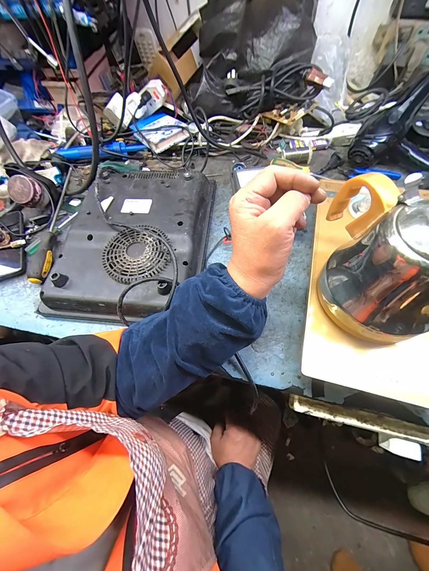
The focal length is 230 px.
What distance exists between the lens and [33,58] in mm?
495

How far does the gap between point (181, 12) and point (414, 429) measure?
99.4 centimetres

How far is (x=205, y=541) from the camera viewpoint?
244mm

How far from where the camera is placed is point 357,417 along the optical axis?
33.0cm

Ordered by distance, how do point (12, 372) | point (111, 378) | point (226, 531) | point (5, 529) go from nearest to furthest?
point (5, 529), point (12, 372), point (111, 378), point (226, 531)

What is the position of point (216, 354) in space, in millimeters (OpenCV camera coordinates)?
(2, 82, 266)

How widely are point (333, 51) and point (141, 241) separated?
0.61 m

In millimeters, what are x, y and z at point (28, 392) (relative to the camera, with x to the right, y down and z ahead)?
(-185, 106, 223)

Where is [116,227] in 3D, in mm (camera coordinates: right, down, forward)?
(-179, -105, 410)

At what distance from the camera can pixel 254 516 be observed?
37.9 centimetres

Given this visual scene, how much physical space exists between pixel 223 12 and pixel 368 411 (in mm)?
749

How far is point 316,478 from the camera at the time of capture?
2.944ft

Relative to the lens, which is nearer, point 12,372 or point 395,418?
point 12,372

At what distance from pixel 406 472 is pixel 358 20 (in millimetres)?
1464

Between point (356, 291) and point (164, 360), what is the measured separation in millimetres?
249

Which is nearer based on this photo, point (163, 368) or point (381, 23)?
point (163, 368)

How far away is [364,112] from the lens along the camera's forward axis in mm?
514

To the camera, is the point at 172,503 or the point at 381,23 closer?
the point at 172,503

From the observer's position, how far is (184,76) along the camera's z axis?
0.56 metres

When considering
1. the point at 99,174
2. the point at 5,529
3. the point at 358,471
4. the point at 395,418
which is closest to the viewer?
the point at 5,529

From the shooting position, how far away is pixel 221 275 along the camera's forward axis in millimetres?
251

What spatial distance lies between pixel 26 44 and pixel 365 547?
5.691 feet

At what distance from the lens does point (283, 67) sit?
49.2 centimetres
